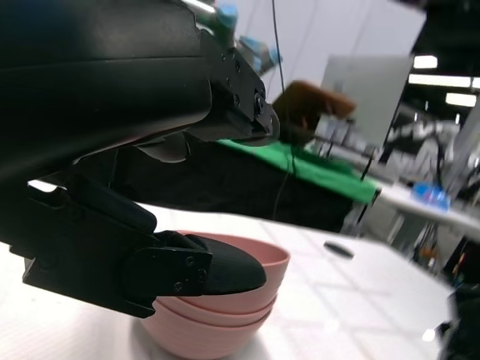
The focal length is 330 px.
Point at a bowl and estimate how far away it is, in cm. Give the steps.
Pixel: (190, 339)
Opposite edges: (143, 326), (249, 339)
Size in pixels = sqrt((249 - 143)**2 + (339 - 326)**2) = 107 px
True size ~ 8.0 cm
Depth = focal length * true size / size in pixels = 330 * 8.0 / 107 = 24.7 cm
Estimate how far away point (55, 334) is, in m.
0.247
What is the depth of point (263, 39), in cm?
206.1
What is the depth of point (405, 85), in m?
1.324
